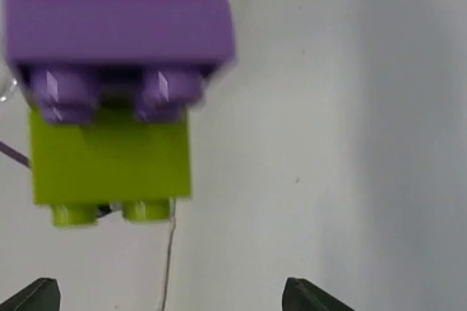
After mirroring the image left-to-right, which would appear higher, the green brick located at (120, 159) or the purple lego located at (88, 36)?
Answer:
the purple lego
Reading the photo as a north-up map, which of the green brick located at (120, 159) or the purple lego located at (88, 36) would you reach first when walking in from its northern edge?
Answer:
the purple lego
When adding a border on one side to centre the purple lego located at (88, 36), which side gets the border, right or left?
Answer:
left
